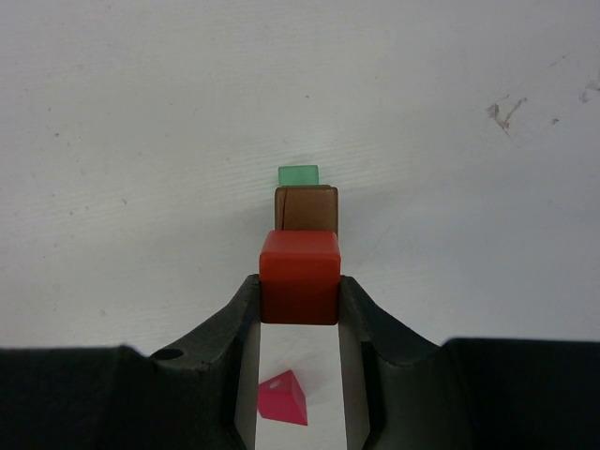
Q: Distance from the end of the fingers to the brown block near (305, 208), please.
A: 3.3 centimeters
Q: Tell me the gap between the fingertips and the orange-red block near (301, 262).
A: 1.9 centimeters
